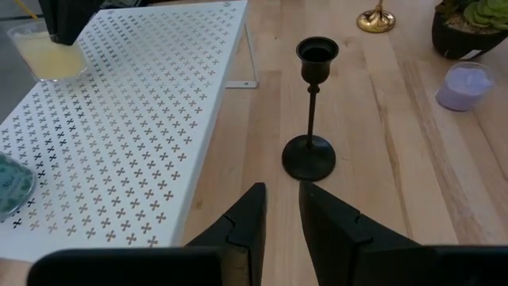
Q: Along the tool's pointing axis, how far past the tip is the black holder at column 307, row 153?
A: about 21.1 cm
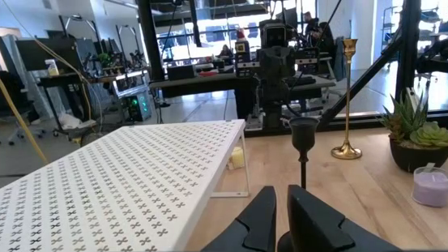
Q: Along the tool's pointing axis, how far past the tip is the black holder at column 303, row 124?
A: about 16.0 cm
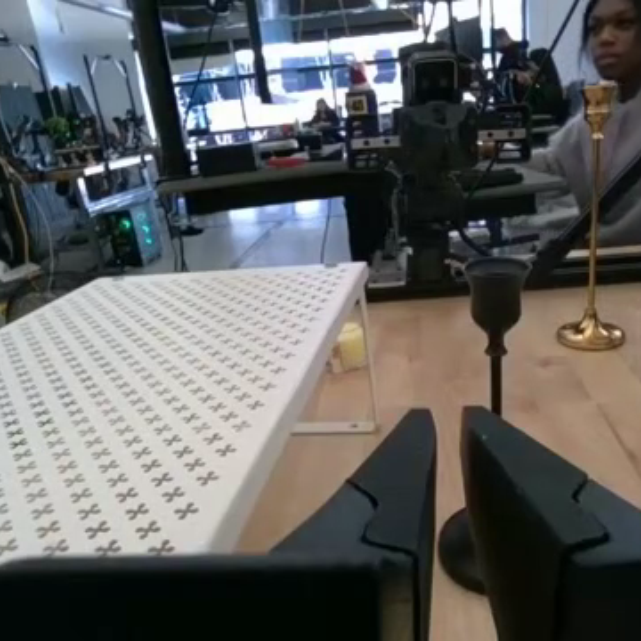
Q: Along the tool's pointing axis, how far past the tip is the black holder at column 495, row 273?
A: about 15.9 cm
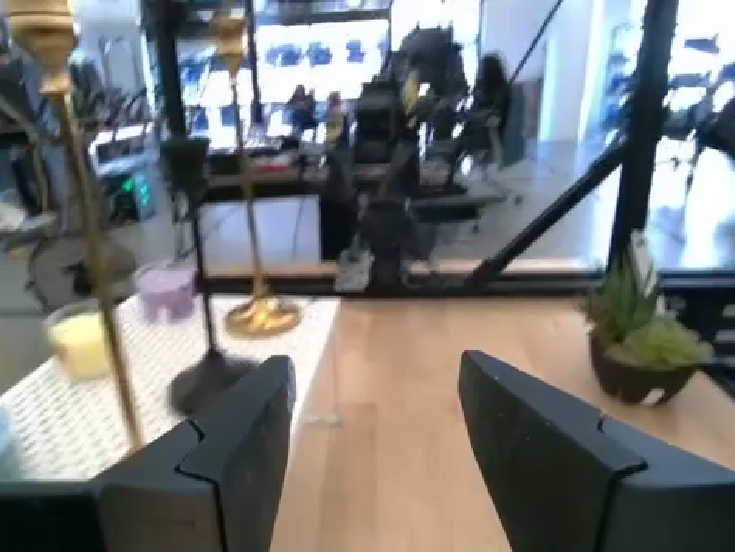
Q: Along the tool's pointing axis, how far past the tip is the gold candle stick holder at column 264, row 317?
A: about 30.2 cm
